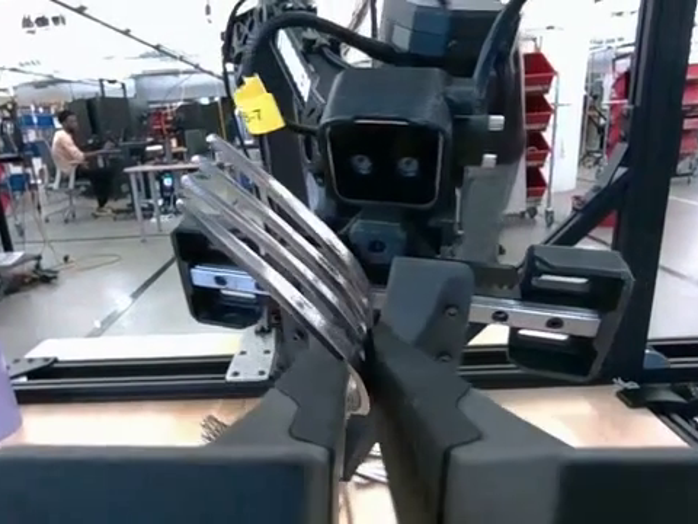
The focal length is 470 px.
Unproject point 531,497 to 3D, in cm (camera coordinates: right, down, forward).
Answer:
(1.8, 2.3, 4.7)

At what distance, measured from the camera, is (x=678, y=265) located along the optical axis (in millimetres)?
2997

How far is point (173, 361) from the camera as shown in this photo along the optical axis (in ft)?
1.870

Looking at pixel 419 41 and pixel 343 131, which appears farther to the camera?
pixel 419 41

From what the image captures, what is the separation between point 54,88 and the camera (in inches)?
144.37

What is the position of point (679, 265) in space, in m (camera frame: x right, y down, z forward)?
(2.020, 0.023, 2.996)

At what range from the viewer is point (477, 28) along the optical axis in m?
0.208

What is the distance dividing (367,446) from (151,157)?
4169 mm

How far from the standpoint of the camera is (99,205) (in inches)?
153.56

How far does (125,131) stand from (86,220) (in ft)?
2.704

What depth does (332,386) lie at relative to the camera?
0.075 meters

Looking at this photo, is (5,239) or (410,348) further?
(5,239)

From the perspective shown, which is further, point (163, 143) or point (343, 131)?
point (163, 143)

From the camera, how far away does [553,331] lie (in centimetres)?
18.7

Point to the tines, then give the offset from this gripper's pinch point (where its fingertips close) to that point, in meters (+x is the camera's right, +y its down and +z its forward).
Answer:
(271,219), offset (-0.019, -0.029, -0.011)

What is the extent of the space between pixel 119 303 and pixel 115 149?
68.50 inches

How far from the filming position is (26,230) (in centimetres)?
342.5

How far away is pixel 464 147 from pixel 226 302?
0.129m
